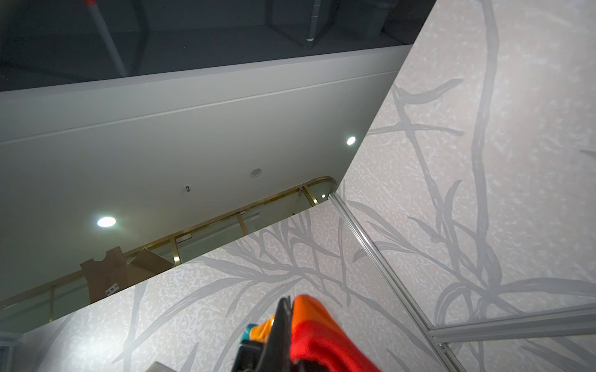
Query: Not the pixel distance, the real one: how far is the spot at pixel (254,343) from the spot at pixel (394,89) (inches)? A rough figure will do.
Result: 24
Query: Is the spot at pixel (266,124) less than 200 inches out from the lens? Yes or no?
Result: yes
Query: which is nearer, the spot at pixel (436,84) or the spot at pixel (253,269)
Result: spot at pixel (436,84)
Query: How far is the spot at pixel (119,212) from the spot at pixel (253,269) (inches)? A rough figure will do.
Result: 69
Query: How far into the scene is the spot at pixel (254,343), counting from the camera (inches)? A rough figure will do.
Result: 5
